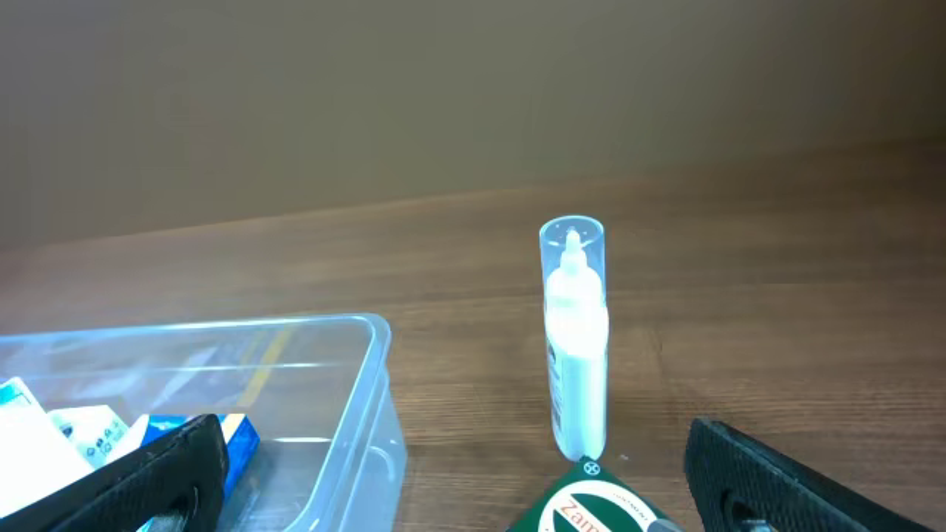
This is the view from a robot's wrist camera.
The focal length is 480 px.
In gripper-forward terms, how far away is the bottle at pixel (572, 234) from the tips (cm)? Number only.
12.7
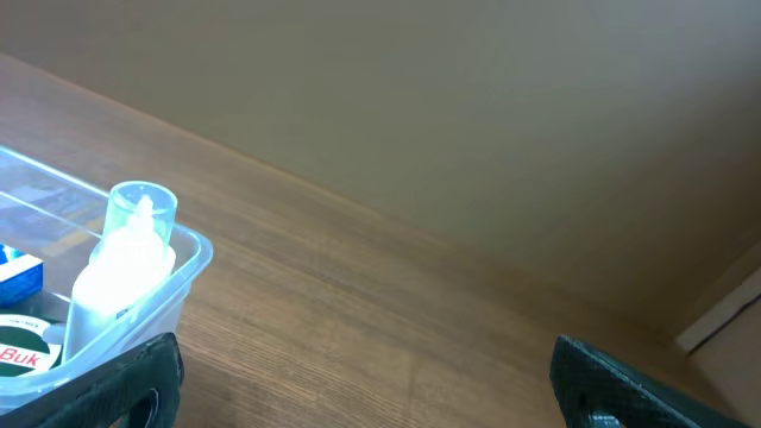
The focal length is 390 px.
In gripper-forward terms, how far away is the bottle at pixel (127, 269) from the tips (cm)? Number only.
9.0
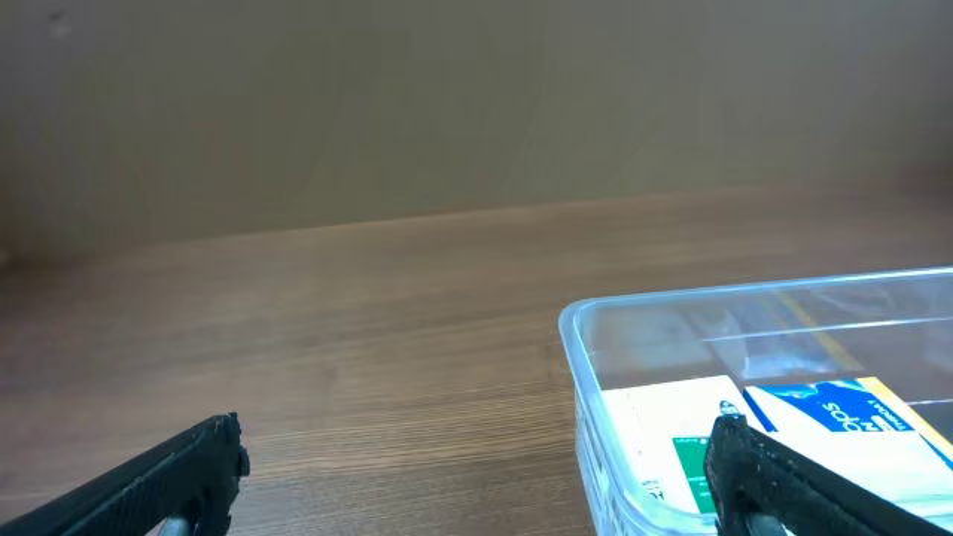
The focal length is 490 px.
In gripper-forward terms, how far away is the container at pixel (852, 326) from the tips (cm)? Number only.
17.5
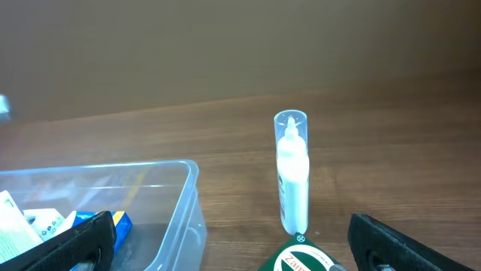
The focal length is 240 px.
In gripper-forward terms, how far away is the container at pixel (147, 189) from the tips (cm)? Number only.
16.9
